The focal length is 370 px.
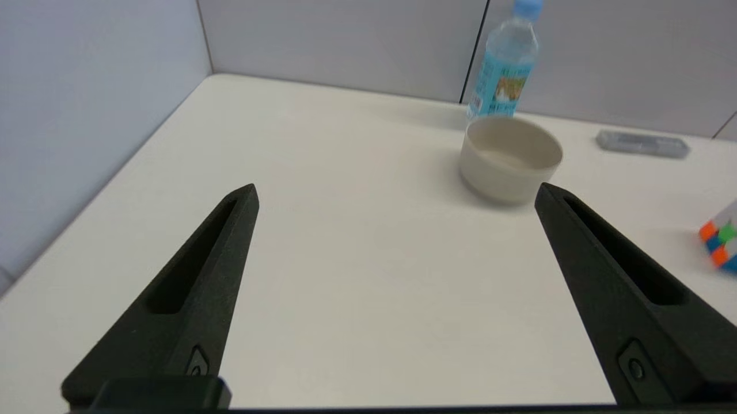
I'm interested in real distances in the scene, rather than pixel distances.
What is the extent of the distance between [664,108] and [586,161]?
0.179 meters

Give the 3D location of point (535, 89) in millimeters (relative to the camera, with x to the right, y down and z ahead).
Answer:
(245, -186, 561)

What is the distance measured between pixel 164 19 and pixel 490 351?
0.543m

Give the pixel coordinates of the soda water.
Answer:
[505, 69]

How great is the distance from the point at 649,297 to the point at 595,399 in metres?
0.269

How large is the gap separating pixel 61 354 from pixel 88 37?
0.979 ft

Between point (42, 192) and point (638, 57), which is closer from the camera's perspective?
point (42, 192)

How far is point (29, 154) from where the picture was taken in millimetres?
324

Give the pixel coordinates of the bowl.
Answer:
(511, 158)

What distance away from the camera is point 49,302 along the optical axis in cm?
30.8

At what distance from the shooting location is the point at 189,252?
88 millimetres

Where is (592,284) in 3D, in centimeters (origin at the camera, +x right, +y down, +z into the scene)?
(5.4, 1.8, 9.2)

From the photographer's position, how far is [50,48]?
32.8 cm

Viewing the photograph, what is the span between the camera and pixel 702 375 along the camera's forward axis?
0.203 ft

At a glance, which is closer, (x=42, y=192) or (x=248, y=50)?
(x=42, y=192)

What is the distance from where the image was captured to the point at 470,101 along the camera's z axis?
0.541m

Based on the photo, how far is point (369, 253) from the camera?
1.219 ft

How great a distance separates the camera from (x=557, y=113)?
1.924ft

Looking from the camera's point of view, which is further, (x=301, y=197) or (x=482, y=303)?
(x=301, y=197)
